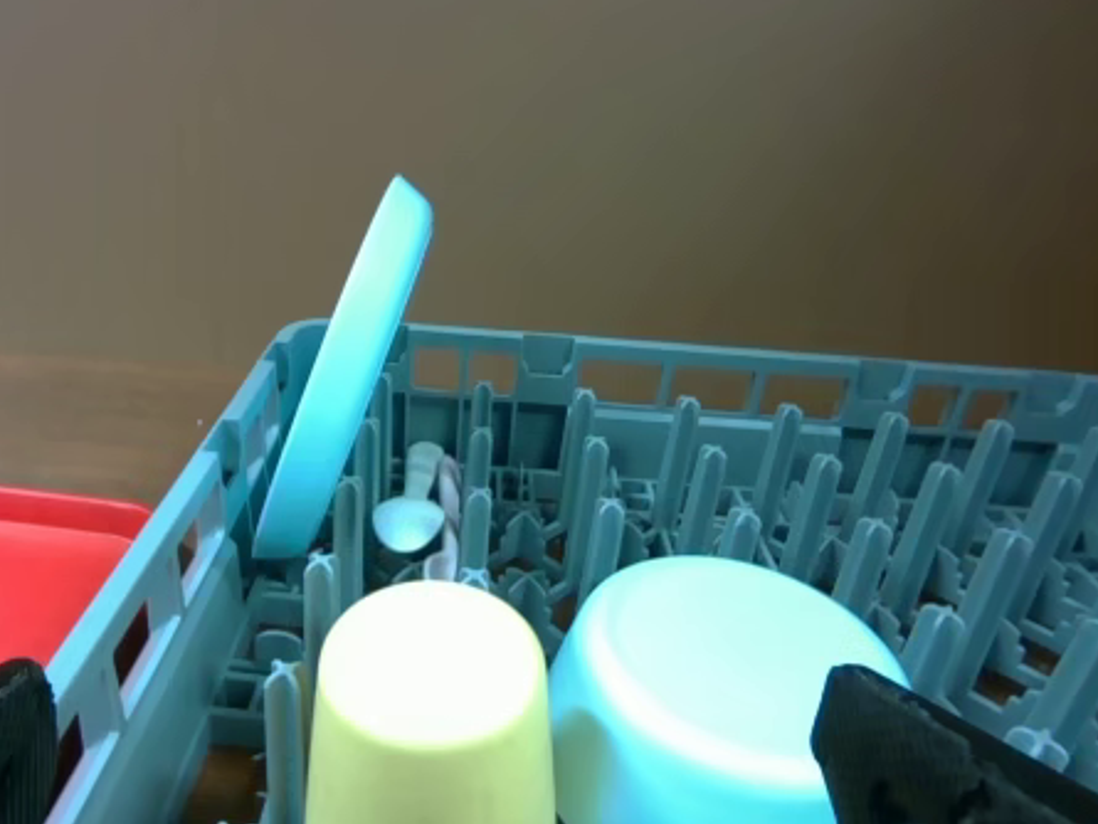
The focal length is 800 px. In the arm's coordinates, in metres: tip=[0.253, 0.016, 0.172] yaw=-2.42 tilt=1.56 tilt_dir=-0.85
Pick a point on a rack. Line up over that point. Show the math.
Rack: pixel (171, 558)
Going straight down, the gripper lands: below the picture
Gap right in the picture ~ -0.089 m
Gap up in the picture ~ 0.159 m
Picture right, in the arm's axes = (cos(yaw), sin(yaw)) = (cos(-2.42), sin(-2.42)) = (-0.751, -0.661)
Picture up, in the arm's axes = (-sin(yaw), cos(yaw)) = (0.661, -0.751)
Move = gap right * picture right + gap up * picture up = -0.089 * (-0.751, -0.661) + 0.159 * (0.661, -0.751) = (0.172, -0.061) m
Goal = tip + move = (0.253, 0.016) + (0.172, -0.061) = (0.425, -0.045) m
Distance to move = sqrt(0.172**2 + (-0.061)**2) = 0.182 m
Lined up before moving (within 0.02 m)? 0.182 >= 0.02, so no
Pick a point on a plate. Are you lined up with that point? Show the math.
Plate: pixel (341, 371)
Going straight down, the gripper lands: below the picture
Gap right in the picture ~ -0.034 m
Gap up in the picture ~ 0.199 m
Picture right, in the arm's axes = (cos(yaw), sin(yaw)) = (cos(-2.42), sin(-2.42)) = (-0.751, -0.661)
Picture up, in the arm's axes = (-sin(yaw), cos(yaw)) = (0.661, -0.751)
Move = gap right * picture right + gap up * picture up = -0.034 * (-0.751, -0.661) + 0.199 * (0.661, -0.751) = (0.157, -0.127) m
Goal = tip + move = (0.253, 0.016) + (0.157, -0.127) = (0.410, -0.111) m
Distance to move = sqrt(0.157**2 + (-0.127)**2) = 0.202 m
Lined up (within 0.02 m)? 0.202 >= 0.02, so no
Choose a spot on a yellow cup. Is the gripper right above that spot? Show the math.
Yellow cup: pixel (423, 704)
Going straight down, the gripper lands: below the picture
Gap right in the picture ~ 0.000 m
Gap up in the picture ~ 0.072 m
Picture right, in the arm's axes = (cos(yaw), sin(yaw)) = (cos(-2.42), sin(-2.42)) = (-0.751, -0.661)
Picture up, in the arm's axes = (-sin(yaw), cos(yaw)) = (0.661, -0.751)
Move = gap right * picture right + gap up * picture up = 0.000 * (-0.751, -0.661) + 0.072 * (0.661, -0.751) = (0.048, -0.054) m
Goal = tip + move = (0.253, 0.016) + (0.048, -0.054) = (0.301, -0.038) m
Distance to move = sqrt(0.048**2 + (-0.054)**2) = 0.072 m
Lined up (within 0.02 m)? 0.072 >= 0.02, so no
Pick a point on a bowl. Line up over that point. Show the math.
Bowl: pixel (716, 692)
Going straight down, the gripper lands: below the picture
Gap right in the picture ~ 0.084 m
Gap up in the picture ~ 0.100 m
Picture right, in the arm's axes = (cos(yaw), sin(yaw)) = (cos(-2.42), sin(-2.42)) = (-0.751, -0.661)
Picture up, in the arm's axes = (-sin(yaw), cos(yaw)) = (0.661, -0.751)
Move = gap right * picture right + gap up * picture up = 0.084 * (-0.751, -0.661) + 0.100 * (0.661, -0.751) = (0.003, -0.131) m
Goal = tip + move = (0.253, 0.016) + (0.003, -0.131) = (0.256, -0.115) m
Distance to move = sqrt(0.003**2 + (-0.131)**2) = 0.131 m
Lined up before moving (within 0.02 m)? 0.131 >= 0.02, so no
